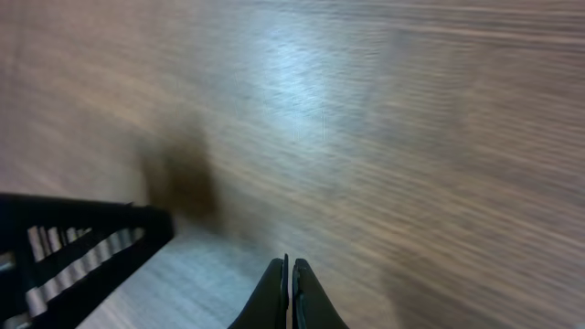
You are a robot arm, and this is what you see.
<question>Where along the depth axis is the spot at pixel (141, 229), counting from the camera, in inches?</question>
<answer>5.3 inches</answer>
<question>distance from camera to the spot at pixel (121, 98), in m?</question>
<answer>0.222 metres</answer>
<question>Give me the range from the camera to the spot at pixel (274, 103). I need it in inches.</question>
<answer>6.4 inches</answer>
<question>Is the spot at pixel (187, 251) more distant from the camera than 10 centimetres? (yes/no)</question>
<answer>yes</answer>
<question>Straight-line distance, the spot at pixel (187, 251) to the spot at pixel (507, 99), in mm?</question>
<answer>187 millimetres</answer>
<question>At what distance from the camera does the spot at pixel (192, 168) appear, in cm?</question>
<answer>18.8 centimetres</answer>
